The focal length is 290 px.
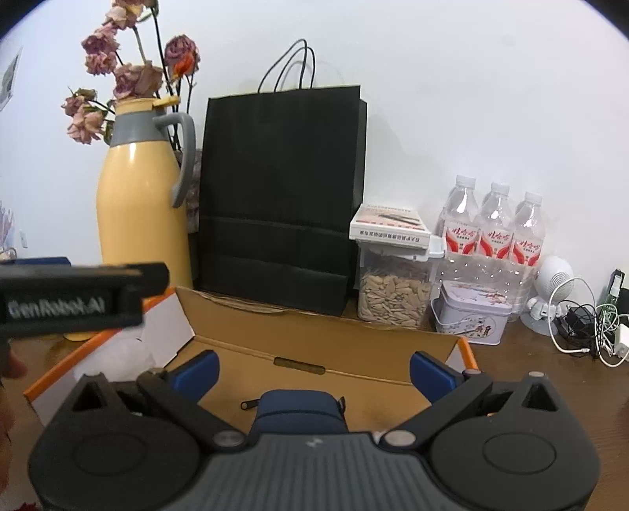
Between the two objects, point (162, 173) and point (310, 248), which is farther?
point (310, 248)

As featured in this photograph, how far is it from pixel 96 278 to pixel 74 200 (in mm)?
946

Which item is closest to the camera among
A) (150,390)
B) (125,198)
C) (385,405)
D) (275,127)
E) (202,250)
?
(150,390)

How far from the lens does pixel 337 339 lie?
0.291m

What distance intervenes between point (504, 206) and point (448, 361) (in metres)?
0.291

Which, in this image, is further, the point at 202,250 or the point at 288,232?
the point at 202,250

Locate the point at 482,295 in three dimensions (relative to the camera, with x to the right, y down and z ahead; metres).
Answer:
(0.242, 0.017, 0.376)

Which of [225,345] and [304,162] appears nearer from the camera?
[225,345]

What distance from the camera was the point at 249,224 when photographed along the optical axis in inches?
16.77

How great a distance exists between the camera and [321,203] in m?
0.382

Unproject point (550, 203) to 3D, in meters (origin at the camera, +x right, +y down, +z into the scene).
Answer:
(0.415, -0.142, 0.378)

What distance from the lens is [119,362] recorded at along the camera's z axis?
6.81 inches

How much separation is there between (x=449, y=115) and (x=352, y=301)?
13.85 inches

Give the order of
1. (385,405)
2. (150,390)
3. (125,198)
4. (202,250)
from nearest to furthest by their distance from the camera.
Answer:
(150,390)
(385,405)
(125,198)
(202,250)

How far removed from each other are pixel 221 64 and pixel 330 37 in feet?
0.714

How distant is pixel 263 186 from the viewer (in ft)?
1.316

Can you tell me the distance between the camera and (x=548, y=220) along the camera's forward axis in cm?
39.1

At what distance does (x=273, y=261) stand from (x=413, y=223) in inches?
8.22

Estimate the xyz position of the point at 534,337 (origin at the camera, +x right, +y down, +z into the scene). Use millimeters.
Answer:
(364, 90, 383)

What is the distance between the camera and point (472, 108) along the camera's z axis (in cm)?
36.6

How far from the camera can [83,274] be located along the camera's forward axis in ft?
0.271

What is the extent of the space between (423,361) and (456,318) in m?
0.289

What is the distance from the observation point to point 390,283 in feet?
1.249
